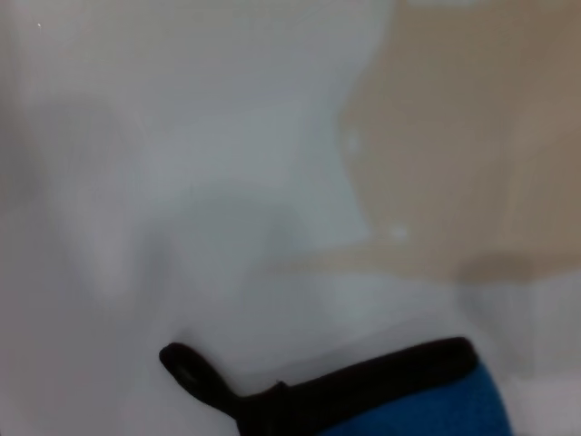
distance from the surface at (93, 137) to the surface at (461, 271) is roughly 0.174 m
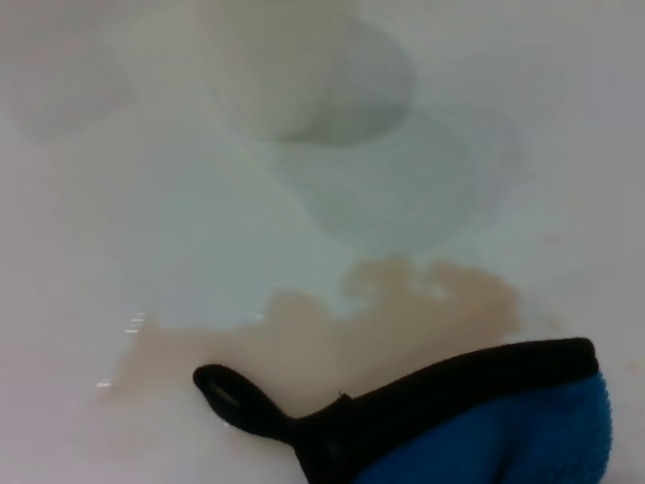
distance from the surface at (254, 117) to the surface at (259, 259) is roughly 0.069 m
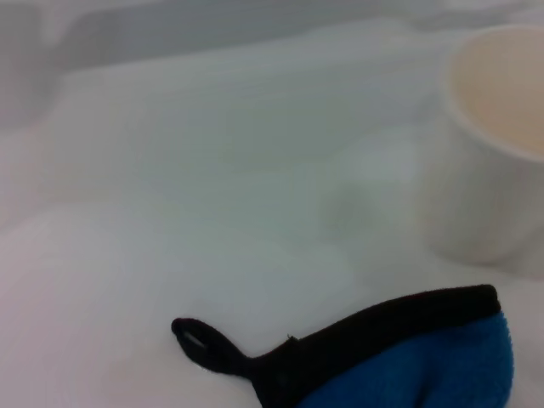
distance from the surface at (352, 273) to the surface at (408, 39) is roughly 0.181 m
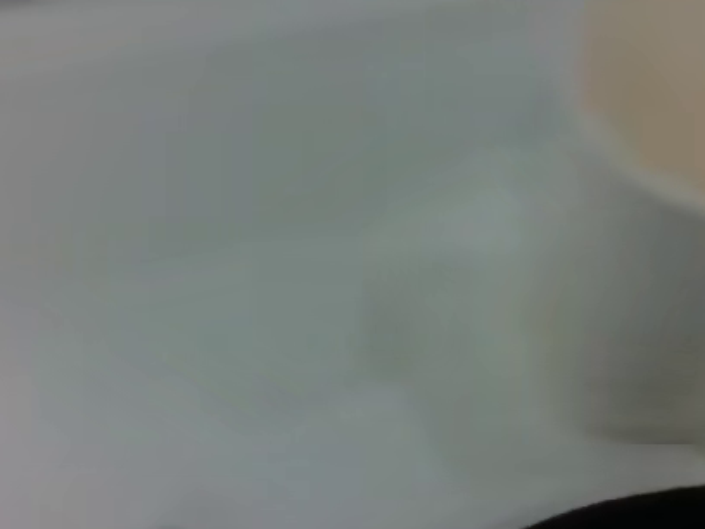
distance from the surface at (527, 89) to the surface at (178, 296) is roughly 0.116 m
